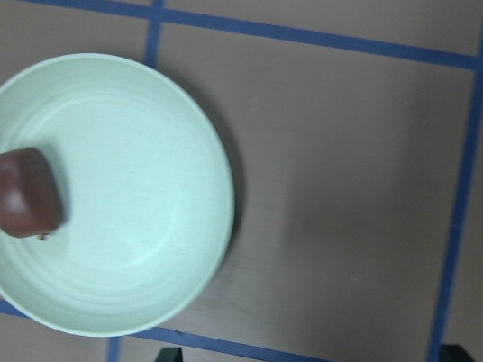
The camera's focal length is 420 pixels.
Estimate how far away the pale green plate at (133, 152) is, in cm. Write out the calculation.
Physical span ≈ 19.7 cm
Edges: (109, 56), (109, 335)
Span in the image = 335 - 56 = 279 px
Distance from the camera = focal length * physical span / span in the image = 420 * 19.7 / 279 = 29.7 cm
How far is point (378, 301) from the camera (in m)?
0.311
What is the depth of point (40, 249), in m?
0.319
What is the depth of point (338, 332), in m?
0.314
